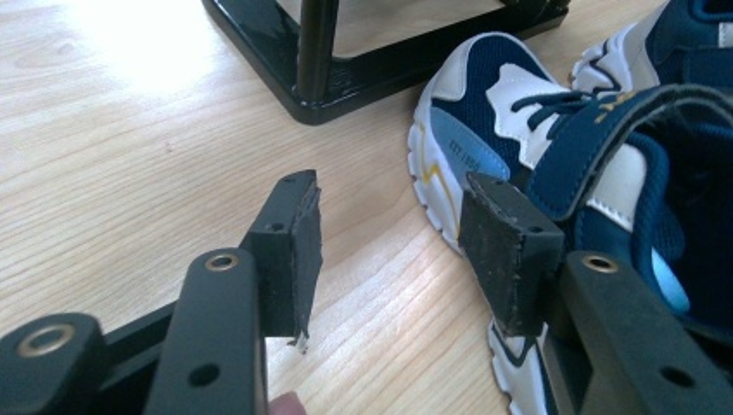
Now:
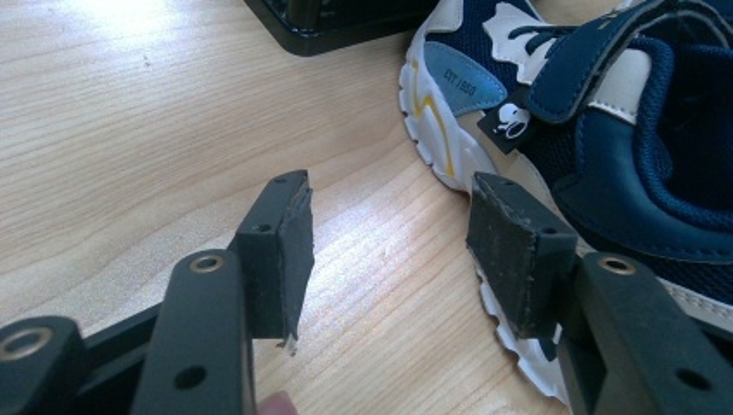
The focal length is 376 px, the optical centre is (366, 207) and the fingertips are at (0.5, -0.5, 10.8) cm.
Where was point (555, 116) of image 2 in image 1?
[554, 213]
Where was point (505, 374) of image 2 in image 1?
out of view
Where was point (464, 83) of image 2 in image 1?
[468, 158]
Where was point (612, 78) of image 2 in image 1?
[609, 178]
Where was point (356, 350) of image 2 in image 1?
out of view
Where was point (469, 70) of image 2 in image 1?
[473, 144]
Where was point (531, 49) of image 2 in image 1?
[533, 125]
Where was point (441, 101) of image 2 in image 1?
[447, 171]
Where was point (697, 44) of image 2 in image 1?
[702, 123]
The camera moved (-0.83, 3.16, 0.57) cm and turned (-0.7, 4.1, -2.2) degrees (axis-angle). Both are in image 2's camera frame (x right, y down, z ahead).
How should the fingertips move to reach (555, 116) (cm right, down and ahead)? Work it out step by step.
Same point in image 1: (554, 213)
Lens distortion: small
Corrected for the turn = (554, 213) rotated by (0.7, -4.1, 2.2) degrees = (521, 215)
Parallax in y = 215 − 116 = 99 px
Pixels from centre = 215 − 207 = 8 px
Depth = (focal length × move down − pixels from centre × move ahead) / parallax = (376 × 3.16 − 8 × 0.57) / 99 = (1188.16 − 4.56) / 99 = 1183.6 / 99 = 12.0 cm
Right of the camera = (x − centre x) × depth / focal length = (555 − 366) × 12.0 / 376 = 6.0 cm
Down from the camera = (y − centre y) × depth / focal length = (116 − 207) × 12.0 / 376 = -2.9 cm
From the fingertips = (right, down, depth) − fingertips = (6.0, -2.9, 12.0) − (0.5, -0.5, 10.8) = (5.5, -2.4, 1.2) cm
Between the fingers? no
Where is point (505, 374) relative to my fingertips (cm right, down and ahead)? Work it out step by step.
Same point in image 1: out of view, so can't triangulate
Depth ≈ 14.6 cm
Right of the camera = (x − centre x) × depth / focal length = (505 − 366) × 14.6 / 376 = 5.4 cm
Down from the camera = (y − centre y) × depth / focal length = (374 − 207) × 14.6 / 376 = 6.5 cm
From the fingertips = (right, down, depth) − fingertips = (5.4, 6.5, 14.6) − (0.5, -0.5, 10.8) = (4.9, 7.0, 3.8) cm
Between the fingers? no
